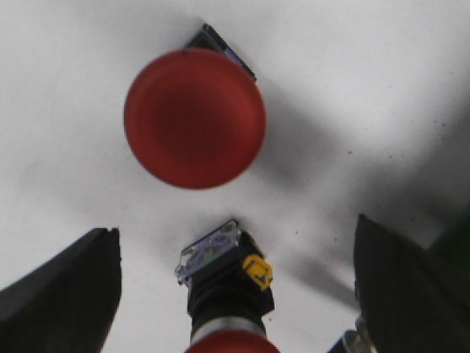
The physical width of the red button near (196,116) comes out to 0.04m.
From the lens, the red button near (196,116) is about 0.11m away.
